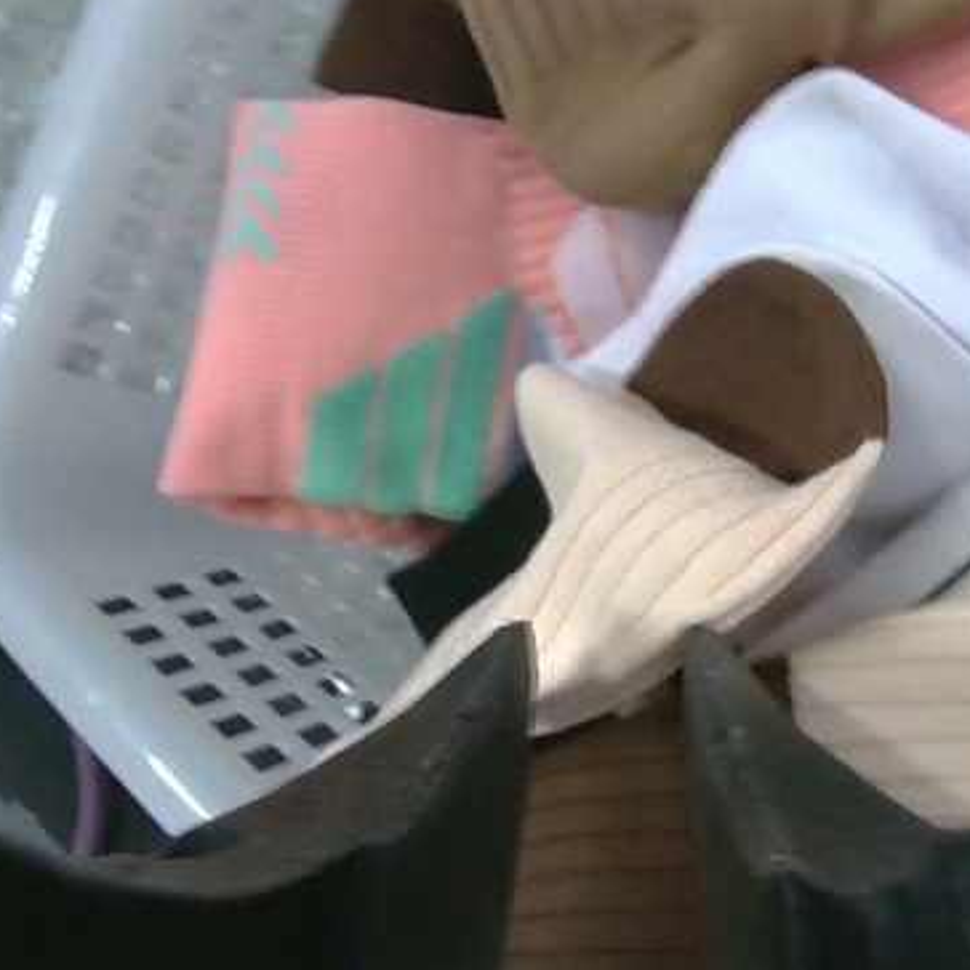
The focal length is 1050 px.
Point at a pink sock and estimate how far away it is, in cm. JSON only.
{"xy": [393, 230], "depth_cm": 21.4}
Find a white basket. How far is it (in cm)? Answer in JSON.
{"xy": [203, 648], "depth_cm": 22.8}
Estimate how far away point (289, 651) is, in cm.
23.8
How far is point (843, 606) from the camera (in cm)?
17.7
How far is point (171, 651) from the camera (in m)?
0.22
